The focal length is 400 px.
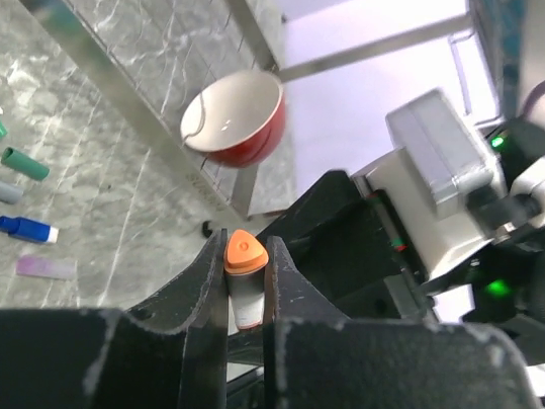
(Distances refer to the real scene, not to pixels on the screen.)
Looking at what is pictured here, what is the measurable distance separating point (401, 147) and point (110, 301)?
289 mm

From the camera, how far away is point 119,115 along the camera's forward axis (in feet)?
1.261

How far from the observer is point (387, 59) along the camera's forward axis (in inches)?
32.00

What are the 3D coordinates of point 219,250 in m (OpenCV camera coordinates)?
(-0.016, 0.014, 0.123)

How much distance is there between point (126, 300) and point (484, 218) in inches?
12.26

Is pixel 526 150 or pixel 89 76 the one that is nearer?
pixel 526 150

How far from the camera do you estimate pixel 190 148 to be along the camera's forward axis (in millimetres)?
402

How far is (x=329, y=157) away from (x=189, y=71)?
408 mm

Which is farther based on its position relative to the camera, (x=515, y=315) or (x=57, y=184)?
(x=57, y=184)

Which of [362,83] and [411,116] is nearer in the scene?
[411,116]

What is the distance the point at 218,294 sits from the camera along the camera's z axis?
0.096 metres

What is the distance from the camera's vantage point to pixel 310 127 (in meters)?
0.867

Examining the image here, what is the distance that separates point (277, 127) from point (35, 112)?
0.211 metres

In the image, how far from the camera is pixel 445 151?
144 millimetres

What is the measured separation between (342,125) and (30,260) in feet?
2.215

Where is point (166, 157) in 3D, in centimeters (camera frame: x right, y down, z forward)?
(-9.9, -4.4, 36.5)

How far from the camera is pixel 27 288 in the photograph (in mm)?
280

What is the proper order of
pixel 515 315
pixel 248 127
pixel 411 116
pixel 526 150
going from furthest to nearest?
pixel 248 127 → pixel 515 315 → pixel 526 150 → pixel 411 116

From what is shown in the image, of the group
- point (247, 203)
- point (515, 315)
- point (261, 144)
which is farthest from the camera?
point (247, 203)

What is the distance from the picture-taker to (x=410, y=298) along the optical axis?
0.171 meters

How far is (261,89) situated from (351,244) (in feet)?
0.908

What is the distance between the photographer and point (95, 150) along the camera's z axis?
1.152 feet

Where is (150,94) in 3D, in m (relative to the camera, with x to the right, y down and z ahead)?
(-0.135, -0.121, 0.430)
